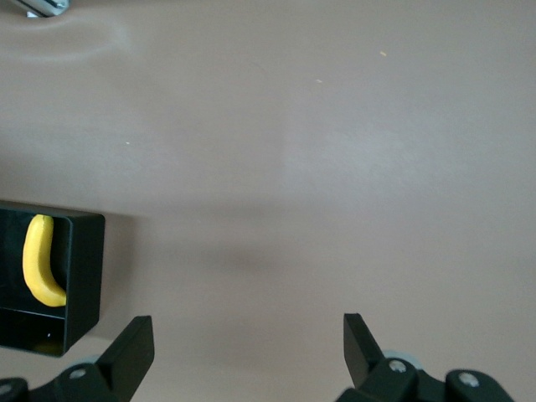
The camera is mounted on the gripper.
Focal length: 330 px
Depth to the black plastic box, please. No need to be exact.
Looks like 62 cm.
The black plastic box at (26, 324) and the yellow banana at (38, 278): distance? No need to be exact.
They're about 11 cm apart.
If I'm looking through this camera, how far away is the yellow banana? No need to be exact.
Somewhere near 60 cm.
